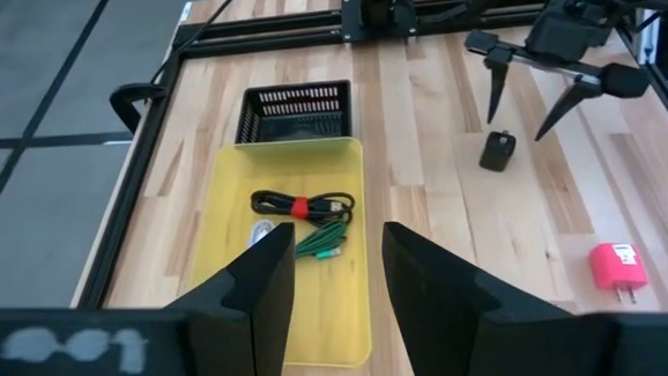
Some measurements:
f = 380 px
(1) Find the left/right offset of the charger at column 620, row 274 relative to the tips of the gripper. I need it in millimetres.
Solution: My estimate is 291 mm to the right.
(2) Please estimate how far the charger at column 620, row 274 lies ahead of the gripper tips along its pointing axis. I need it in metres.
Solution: Looks like 0.208 m.
